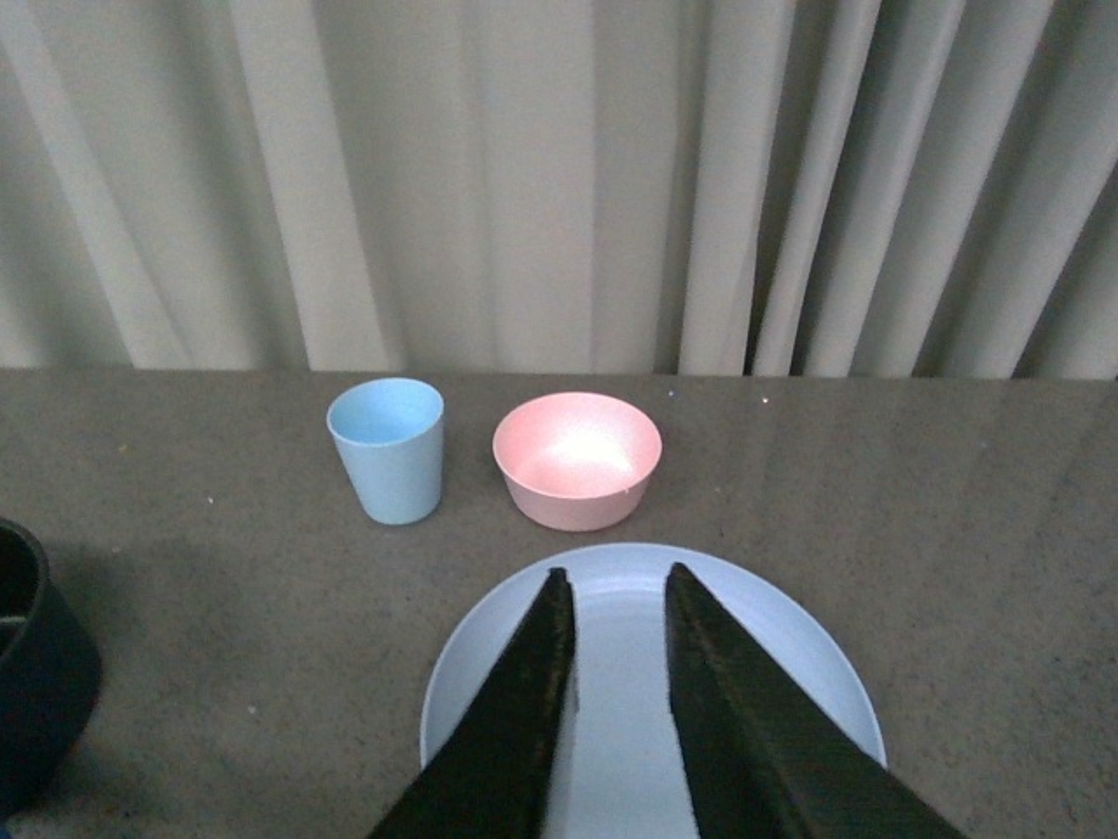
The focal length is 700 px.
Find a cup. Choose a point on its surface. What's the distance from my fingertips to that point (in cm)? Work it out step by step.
Where the fingertips would meet: pixel (614, 584), depth ≈ 10.0 cm
Cup: pixel (386, 420), depth ≈ 49.4 cm
Ahead = object depth − fingertip depth = 49.4 − 10.0 = 39.4 cm
Right of the fingertips ≈ -13.0 cm
Down from the fingertips ≈ -2.8 cm
Straight-line distance = √(ahead² + right² + down²) = √(39.4² + (-13.0)² + (-2.8)²) = 41.6 cm
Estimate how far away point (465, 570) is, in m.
0.455
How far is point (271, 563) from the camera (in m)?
0.461
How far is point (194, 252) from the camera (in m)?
0.582
